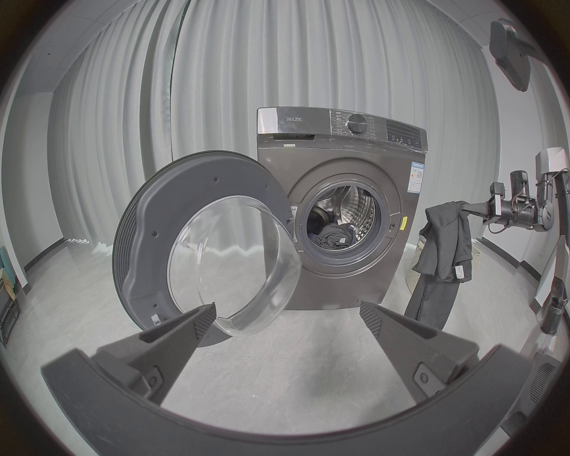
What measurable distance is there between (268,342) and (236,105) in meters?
1.31

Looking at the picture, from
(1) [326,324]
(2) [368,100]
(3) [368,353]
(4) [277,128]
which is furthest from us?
(2) [368,100]

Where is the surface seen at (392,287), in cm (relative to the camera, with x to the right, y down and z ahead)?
(67.7, 37.8, 80.8)

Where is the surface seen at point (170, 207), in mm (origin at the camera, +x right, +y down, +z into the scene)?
(-163, -28, 187)

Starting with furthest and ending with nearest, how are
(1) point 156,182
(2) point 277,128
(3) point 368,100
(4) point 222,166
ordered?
(3) point 368,100 → (2) point 277,128 → (4) point 222,166 → (1) point 156,182

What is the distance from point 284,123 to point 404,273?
3.895 ft

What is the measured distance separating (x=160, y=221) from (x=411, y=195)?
27.82 inches

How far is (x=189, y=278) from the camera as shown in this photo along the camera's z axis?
0.753 ft

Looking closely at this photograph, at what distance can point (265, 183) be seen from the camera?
33.8 centimetres

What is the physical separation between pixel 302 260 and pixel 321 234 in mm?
191

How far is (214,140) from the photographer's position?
888 mm

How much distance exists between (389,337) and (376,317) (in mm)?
16

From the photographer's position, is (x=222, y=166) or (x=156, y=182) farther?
(x=222, y=166)

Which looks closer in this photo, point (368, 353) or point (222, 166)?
point (222, 166)

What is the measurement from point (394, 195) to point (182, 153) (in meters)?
1.23

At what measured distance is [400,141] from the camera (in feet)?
1.26

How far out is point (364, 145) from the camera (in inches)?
15.91

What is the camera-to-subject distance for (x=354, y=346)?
0.52m

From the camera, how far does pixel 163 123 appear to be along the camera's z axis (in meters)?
0.74

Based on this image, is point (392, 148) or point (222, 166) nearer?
point (222, 166)

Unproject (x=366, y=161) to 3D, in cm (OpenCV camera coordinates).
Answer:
(26.0, -20.9, 43.3)

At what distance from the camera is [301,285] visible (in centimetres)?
62.7

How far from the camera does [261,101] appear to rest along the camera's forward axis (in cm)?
78.3
